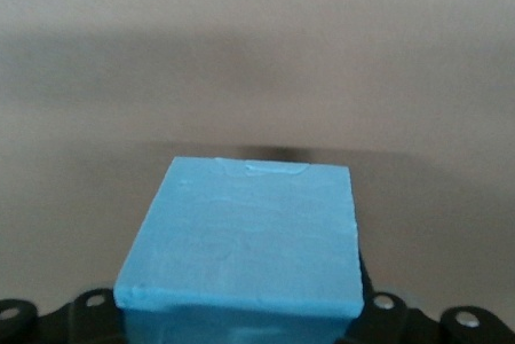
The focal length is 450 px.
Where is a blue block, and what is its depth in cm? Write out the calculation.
Pixel: (238, 284)
Opposite edges: (123, 268), (358, 268)
Apparent span = 358 - 123 = 235 px
Physical span ≈ 6.3 cm
Distance from the camera = focal length * physical span / apparent span = 450 * 6.3 / 235 = 12.1 cm
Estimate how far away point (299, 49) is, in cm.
17.2
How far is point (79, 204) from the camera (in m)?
0.196
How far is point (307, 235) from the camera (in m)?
0.130
